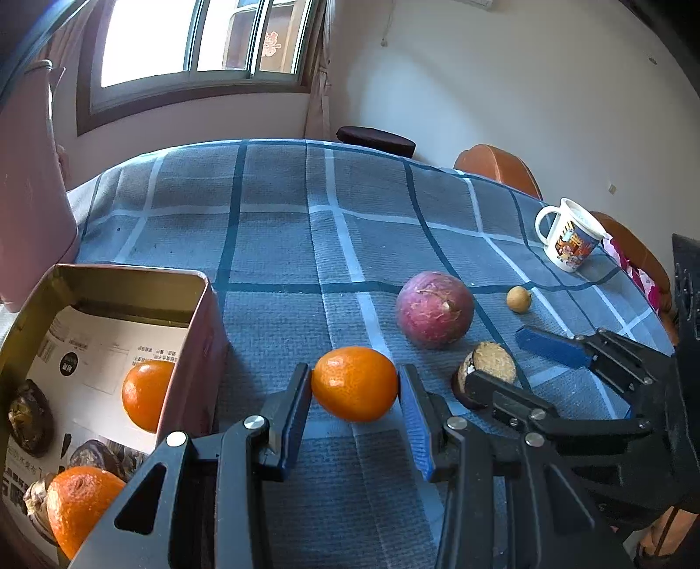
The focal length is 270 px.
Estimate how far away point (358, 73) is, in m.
1.747
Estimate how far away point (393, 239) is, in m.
0.260
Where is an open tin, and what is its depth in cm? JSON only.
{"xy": [131, 274], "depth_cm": 10.6}
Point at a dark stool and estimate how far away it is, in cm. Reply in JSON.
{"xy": [376, 140], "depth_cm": 169.6}
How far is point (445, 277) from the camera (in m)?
0.158
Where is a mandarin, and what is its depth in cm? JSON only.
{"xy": [355, 383], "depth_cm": 10.7}
